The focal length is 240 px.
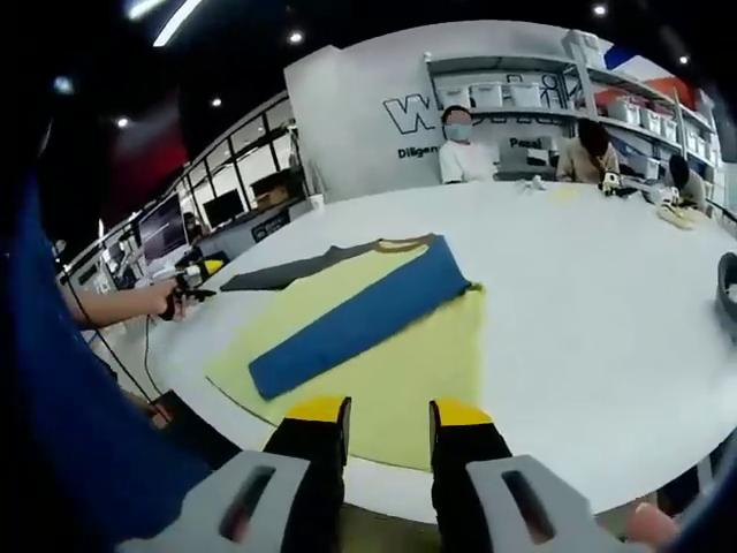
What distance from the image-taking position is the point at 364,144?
2557 mm

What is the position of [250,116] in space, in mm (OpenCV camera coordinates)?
(-2284, -2956, 2940)

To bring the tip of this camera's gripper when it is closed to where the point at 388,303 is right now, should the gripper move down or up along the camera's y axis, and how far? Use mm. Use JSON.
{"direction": "up", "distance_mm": 34}

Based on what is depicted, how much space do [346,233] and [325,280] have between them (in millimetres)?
295

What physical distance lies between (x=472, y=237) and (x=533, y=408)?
389 millimetres

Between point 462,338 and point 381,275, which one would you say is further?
point 381,275

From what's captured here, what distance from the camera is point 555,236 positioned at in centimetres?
41.1

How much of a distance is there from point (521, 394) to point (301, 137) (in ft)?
10.938

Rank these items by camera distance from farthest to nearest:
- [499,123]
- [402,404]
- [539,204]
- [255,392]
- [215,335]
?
[499,123] → [539,204] → [215,335] → [255,392] → [402,404]

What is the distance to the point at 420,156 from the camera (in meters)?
2.537

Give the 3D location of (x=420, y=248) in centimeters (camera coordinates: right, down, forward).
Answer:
(7.6, -8.1, 48.1)

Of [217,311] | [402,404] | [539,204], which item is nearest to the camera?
[402,404]

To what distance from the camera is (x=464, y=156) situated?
57.77 inches

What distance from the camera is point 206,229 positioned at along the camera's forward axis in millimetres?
2562

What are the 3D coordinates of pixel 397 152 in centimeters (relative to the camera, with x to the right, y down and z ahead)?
(17.8, -161.7, 257.3)

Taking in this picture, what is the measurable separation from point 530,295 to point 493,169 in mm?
1753

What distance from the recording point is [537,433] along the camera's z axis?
14.0 centimetres

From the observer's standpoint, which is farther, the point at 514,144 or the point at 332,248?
the point at 514,144

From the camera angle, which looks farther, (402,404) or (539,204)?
(539,204)

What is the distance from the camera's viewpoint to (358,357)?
269mm

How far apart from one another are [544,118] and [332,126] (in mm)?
2529

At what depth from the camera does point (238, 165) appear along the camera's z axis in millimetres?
3609

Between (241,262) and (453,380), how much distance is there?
0.829 m

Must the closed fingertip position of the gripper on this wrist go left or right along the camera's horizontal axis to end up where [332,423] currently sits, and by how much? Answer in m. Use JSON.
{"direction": "left", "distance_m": 0.030}

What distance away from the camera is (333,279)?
45.6 cm

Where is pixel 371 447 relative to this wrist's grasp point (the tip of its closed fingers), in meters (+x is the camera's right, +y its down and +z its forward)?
(-0.021, 0.078, 0.044)

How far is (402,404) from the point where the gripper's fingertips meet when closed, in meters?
0.092
